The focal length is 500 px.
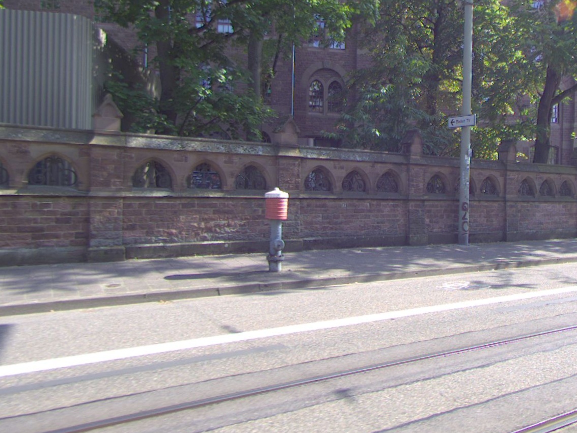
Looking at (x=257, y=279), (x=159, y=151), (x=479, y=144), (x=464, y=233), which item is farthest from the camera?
(x=479, y=144)

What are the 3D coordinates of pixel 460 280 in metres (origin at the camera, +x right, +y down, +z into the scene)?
(2.93, 1.06, 8.27)

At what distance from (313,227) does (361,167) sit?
6.01 feet

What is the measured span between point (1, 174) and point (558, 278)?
10.6 meters

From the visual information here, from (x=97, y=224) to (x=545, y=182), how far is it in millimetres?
12651

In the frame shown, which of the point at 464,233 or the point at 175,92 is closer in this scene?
the point at 175,92

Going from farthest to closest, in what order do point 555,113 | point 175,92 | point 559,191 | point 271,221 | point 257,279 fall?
point 555,113
point 559,191
point 175,92
point 271,221
point 257,279

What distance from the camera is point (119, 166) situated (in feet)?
31.5

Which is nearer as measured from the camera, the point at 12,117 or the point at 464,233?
the point at 12,117

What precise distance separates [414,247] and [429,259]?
1.52 metres

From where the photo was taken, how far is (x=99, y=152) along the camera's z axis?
368 inches

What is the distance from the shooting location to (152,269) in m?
8.67

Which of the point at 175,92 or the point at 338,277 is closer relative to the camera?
the point at 338,277

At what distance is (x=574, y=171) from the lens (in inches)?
593

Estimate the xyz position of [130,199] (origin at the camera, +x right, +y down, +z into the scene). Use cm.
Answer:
(-281, -31, 971)

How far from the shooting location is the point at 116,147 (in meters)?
9.51

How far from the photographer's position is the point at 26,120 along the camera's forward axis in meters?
10.5

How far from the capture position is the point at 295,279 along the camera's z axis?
8.30m

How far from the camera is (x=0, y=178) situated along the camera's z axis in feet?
34.8

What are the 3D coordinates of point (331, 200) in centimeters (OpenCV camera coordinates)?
(101, -36, 1148)

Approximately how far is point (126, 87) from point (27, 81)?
1.82m

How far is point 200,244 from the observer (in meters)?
10.3

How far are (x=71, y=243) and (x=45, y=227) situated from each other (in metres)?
0.46
